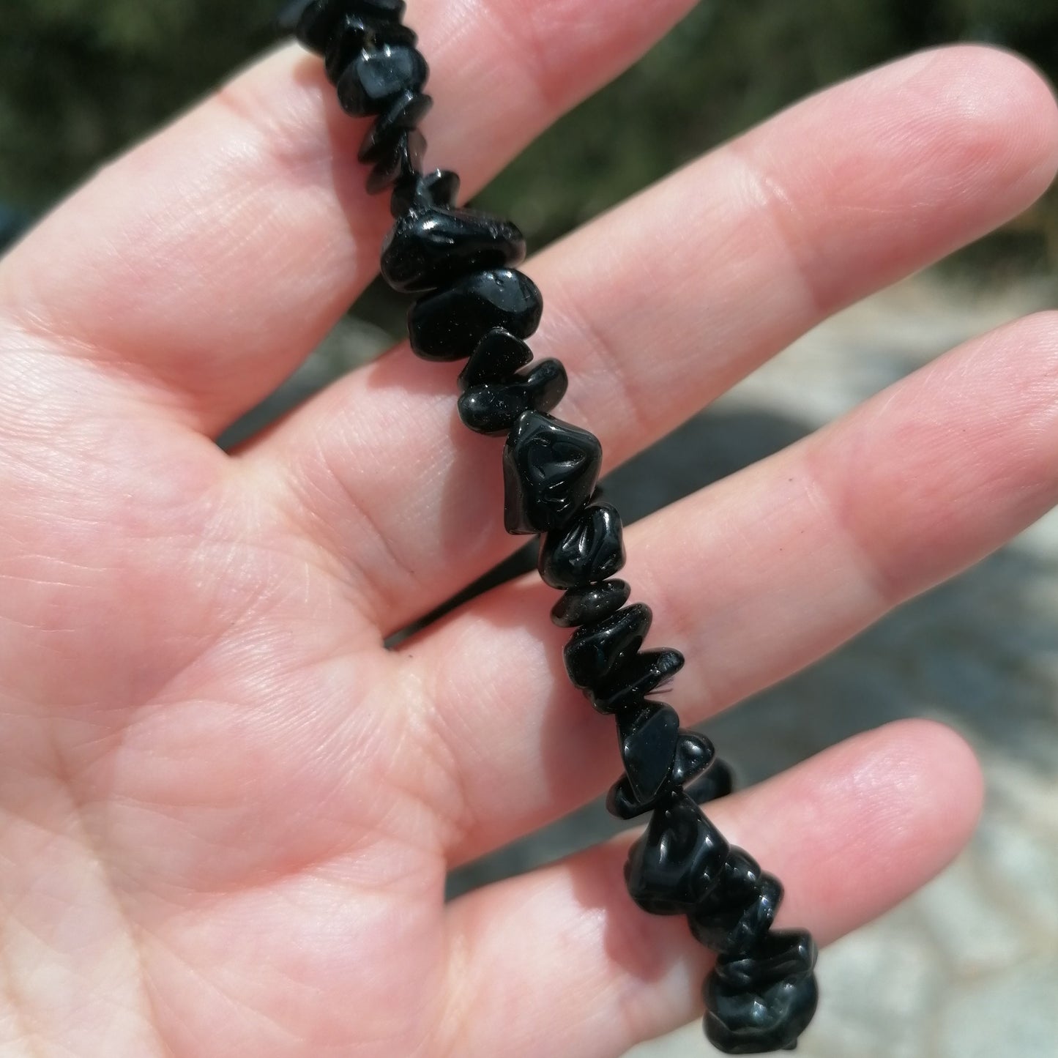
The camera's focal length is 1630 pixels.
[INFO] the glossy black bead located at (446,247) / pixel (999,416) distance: 49 mm
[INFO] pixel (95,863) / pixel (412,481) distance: 43 mm
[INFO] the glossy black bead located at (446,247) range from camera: 137 mm
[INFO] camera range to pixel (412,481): 145 mm
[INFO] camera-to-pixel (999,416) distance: 140 mm
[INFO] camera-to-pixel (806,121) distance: 146 mm
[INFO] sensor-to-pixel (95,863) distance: 140 mm
